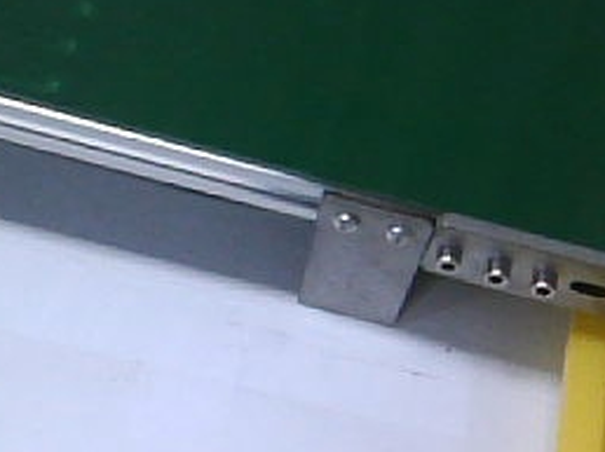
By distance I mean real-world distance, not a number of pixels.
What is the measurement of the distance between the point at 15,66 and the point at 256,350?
0.379 feet

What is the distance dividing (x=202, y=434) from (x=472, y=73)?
13.8cm

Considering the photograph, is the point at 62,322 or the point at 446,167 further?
the point at 62,322

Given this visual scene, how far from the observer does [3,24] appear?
34.0cm

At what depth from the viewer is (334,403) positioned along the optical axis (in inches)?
14.44

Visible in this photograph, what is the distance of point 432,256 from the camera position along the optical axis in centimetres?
33.5

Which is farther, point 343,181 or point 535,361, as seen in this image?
point 535,361

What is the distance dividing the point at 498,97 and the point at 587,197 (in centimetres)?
4.1

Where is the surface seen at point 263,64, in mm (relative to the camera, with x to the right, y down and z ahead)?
(-11, -48, 344)

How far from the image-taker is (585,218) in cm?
32.9

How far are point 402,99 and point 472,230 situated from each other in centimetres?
4.7

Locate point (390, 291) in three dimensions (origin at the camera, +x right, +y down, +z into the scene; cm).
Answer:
(2.8, 2.1, 36.2)

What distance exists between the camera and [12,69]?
1.092ft

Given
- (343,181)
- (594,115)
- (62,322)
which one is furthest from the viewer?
(62,322)

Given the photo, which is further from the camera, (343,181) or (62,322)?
(62,322)

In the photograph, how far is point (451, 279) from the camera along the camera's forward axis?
1.288ft

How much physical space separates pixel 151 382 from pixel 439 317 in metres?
0.10

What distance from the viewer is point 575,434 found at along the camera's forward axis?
0.34m

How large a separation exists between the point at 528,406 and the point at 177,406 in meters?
0.11

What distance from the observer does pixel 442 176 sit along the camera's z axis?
0.33m

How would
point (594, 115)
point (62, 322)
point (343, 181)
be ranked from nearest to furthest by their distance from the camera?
point (343, 181)
point (594, 115)
point (62, 322)

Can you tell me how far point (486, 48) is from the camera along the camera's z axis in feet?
1.17

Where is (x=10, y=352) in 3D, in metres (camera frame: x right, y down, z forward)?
(-0.091, 0.040, 0.364)
